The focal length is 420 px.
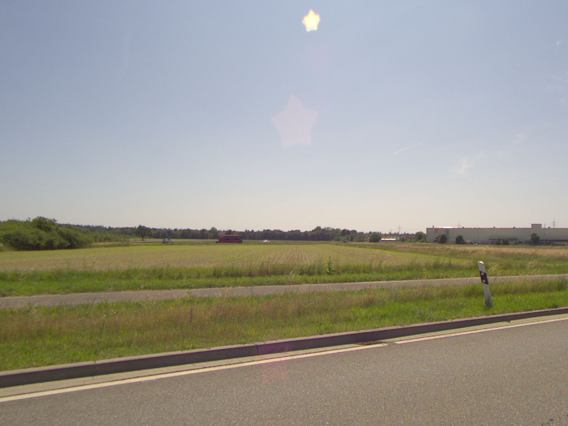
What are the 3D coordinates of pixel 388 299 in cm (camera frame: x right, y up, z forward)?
(234, -187, 931)

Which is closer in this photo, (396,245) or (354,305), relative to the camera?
(354,305)

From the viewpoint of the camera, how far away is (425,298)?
10.0 metres

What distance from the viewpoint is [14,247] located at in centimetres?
6014

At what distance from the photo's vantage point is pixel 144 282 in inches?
496

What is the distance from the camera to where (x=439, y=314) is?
309 inches

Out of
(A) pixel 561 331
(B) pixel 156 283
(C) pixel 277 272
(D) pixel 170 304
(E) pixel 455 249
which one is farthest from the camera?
(E) pixel 455 249

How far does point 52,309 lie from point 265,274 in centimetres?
776

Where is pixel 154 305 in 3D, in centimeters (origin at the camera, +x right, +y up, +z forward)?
(-278, -194, 916)

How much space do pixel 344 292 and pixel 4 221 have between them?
72.2m

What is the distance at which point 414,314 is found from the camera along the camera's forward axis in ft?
25.5

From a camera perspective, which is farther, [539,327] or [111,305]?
[111,305]

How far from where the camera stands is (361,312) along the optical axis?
26.3 ft

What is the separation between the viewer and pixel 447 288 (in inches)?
412

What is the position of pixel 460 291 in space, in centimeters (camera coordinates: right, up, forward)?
(456, -194, 1060)

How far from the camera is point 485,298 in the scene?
9.01 m

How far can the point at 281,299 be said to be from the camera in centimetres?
897

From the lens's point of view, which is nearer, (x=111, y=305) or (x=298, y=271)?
(x=111, y=305)

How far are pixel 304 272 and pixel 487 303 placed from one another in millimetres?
7860

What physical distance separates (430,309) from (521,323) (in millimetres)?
1769

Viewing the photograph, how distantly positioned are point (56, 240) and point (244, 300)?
68.9m

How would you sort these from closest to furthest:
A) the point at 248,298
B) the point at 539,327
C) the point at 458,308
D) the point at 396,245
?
1. the point at 539,327
2. the point at 458,308
3. the point at 248,298
4. the point at 396,245

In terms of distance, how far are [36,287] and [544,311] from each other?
41.1 ft
